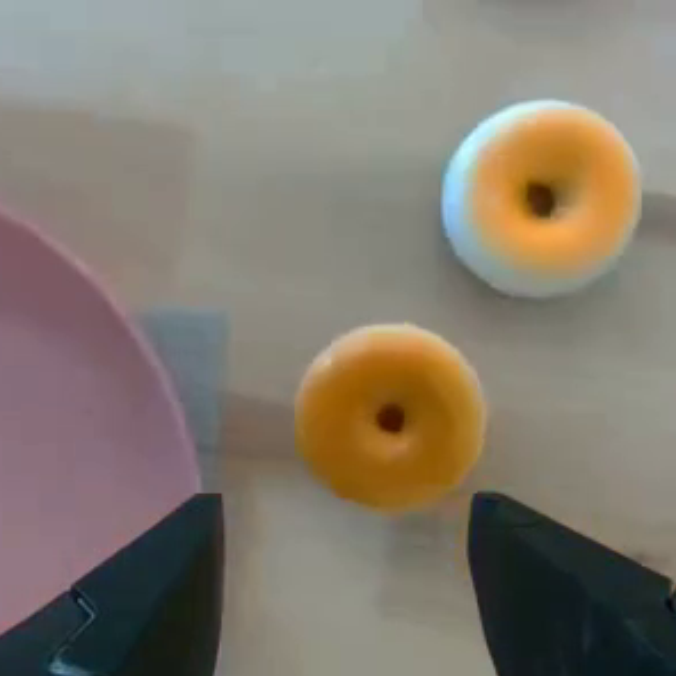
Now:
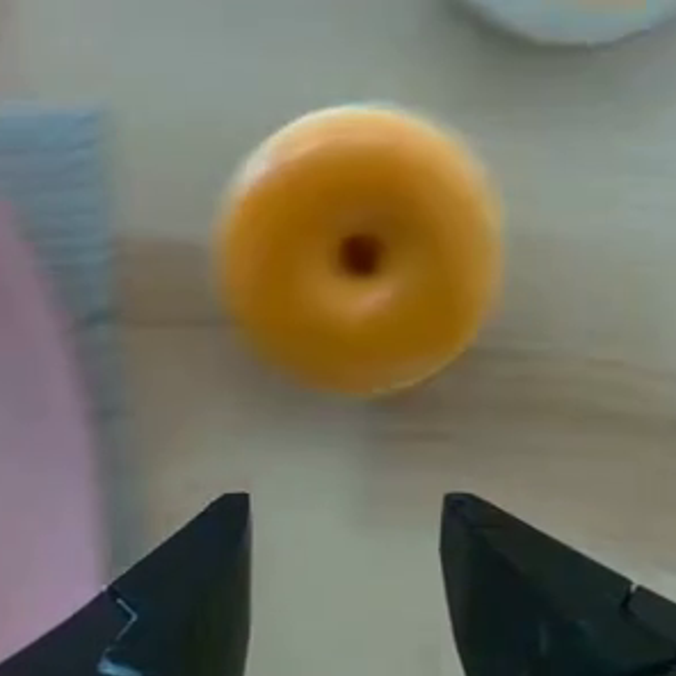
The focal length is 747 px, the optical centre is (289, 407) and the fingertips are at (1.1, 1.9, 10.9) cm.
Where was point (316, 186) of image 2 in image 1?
[362, 370]
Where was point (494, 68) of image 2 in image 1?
[485, 309]
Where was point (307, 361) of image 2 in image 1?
[352, 486]
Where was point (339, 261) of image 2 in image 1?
[376, 422]
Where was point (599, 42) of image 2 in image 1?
[553, 294]
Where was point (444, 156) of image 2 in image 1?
[448, 356]
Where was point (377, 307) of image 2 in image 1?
[401, 453]
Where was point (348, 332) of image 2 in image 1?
[381, 467]
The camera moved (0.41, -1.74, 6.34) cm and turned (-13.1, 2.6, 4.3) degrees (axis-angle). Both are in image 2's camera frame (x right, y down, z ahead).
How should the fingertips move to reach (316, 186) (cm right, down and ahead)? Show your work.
Match in image 1: (362, 370)
Lens distortion: small
Corrected for the turn = (362, 370) rotated by (13.1, -2.6, -4.3) degrees = (320, 190)
Disparity in x = 320 - 316 = 4 px, too small to triangulate
Depth by eye ~ 12.3 cm
Right of the camera = (x - centre x) * depth / focal length = (316 - 289) * 12.3 / 747 = 0.4 cm
Down from the camera = (y - centre y) * depth / focal length = (186 - 407) * 12.3 / 747 = -3.6 cm
From the fingertips = (right, down, depth) - fingertips = (0.4, -3.6, 12.3) - (1.1, 1.9, 10.9) = (-0.7, -5.5, 1.4) cm
Would the fingertips close on that exact spot? no
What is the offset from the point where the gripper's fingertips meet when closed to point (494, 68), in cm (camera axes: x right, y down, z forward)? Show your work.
Match in image 1: (485, 309)
Lens distortion: small
Corrected for the turn = (485, 309) rotated by (13.1, -2.6, -4.3) degrees = (445, 115)
Disparity in x = 445 - 494 = -49 px
Pixels from centre = 445 - 289 = 156 px
Depth = (focal length * move right - pixels from centre * move ahead) / disparity = (747 * 0.41 - 156 * 6.34) / (-49) = (306.27 - 989.04) / (-49) = -682.77 / (-49) = 13.9 cm
Right of the camera = (x - centre x) * depth / focal length = (494 - 289) * 13.9 / 747 = 3.8 cm
Down from the camera = (y - centre y) * depth / focal length = (68 - 407) * 13.9 / 747 = -6.3 cm
From the fingertips = (right, down, depth) - fingertips = (3.8, -6.3, 13.9) - (1.1, 1.9, 10.9) = (2.7, -8.2, 3.0) cm
Would the fingertips close on that exact spot? no
